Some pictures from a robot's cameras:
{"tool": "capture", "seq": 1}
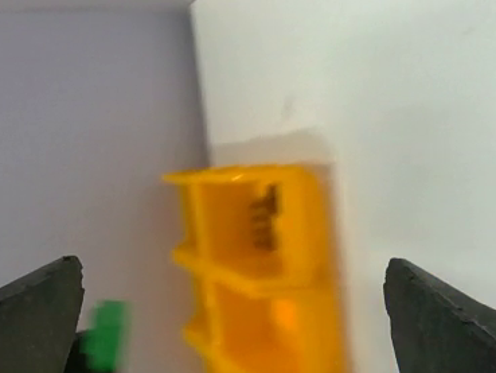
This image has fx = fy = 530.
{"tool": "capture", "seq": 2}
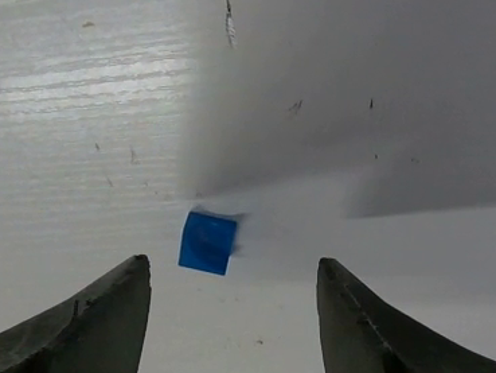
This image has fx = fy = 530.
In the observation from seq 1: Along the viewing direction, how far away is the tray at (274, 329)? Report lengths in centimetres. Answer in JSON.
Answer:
{"value_cm": 68.5}
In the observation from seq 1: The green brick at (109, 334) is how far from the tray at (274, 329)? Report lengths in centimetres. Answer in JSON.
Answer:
{"value_cm": 35.2}
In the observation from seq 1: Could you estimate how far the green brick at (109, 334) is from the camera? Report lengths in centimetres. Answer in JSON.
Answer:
{"value_cm": 36.6}
